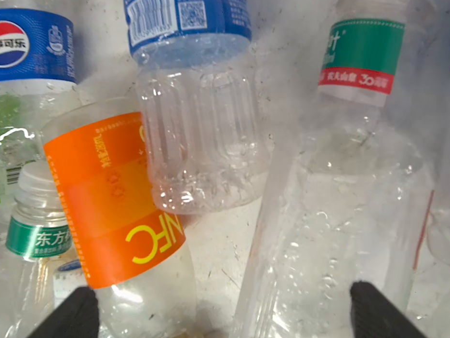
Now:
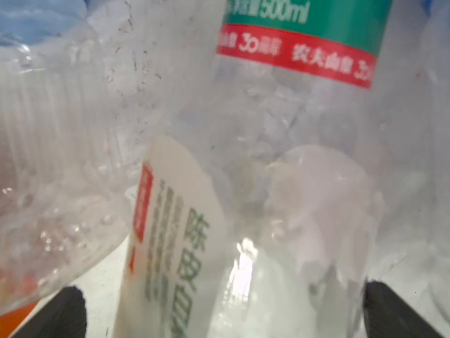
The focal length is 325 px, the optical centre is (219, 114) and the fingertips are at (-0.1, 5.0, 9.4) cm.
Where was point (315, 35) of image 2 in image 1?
[374, 81]
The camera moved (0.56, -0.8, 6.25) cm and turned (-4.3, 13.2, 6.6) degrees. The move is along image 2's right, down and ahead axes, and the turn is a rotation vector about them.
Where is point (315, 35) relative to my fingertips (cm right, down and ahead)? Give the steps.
Match in image 1: (374, 81)
Lens distortion: small
With the camera's turn undone = (374, 81) rotated by (4.3, -13.2, -6.6) degrees = (285, 47)
Parallax in x = 285 - 315 = -30 px
Pixels from centre = 285 - 219 = 66 px
Depth = (focal length * move right - pixels from centre * move ahead) / parallax = (325 * 0.56 - 66 * 6.25) / (-30) = (182 - 412.5) / (-30) = -230.5 / (-30) = 7.7 cm
Right of the camera = (x - centre x) * depth / focal length = (315 - 219) * 7.7 / 325 = 2.3 cm
Down from the camera = (y - centre y) * depth / focal length = (35 - 114) * 7.7 / 325 = -1.9 cm
Offset = (right, down, depth) - fingertips = (2.3, -1.9, 7.7) - (-0.1, 5.0, 9.4) = (2.4, -6.9, -1.7) cm
Is that point where the fingertips would close? no
